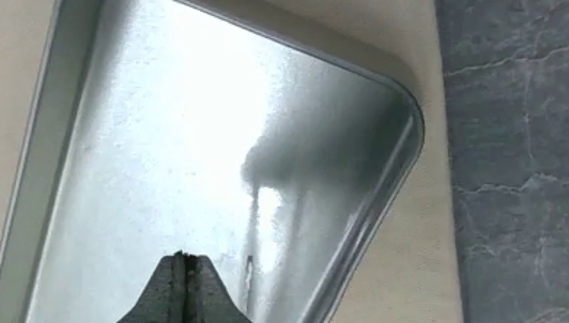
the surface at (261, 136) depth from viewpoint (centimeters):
17.1
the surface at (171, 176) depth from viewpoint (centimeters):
18.0
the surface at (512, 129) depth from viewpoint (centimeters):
16.4
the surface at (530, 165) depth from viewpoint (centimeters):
16.6
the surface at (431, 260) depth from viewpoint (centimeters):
17.5
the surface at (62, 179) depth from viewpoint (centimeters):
18.7
